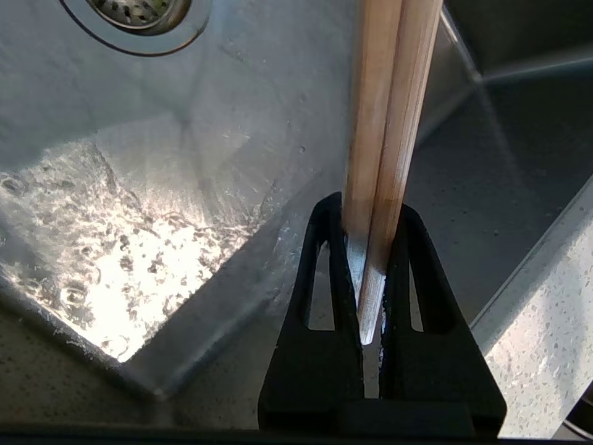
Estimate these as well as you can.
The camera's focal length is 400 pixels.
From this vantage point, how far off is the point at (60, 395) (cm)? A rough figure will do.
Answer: about 27 cm
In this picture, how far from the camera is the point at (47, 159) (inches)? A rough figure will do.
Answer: about 13 in
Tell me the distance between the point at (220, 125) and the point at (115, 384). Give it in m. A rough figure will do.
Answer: about 0.24 m
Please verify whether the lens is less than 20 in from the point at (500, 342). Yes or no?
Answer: yes
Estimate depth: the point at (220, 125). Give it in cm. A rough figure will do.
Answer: about 38 cm
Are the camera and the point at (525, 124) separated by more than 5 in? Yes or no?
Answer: yes
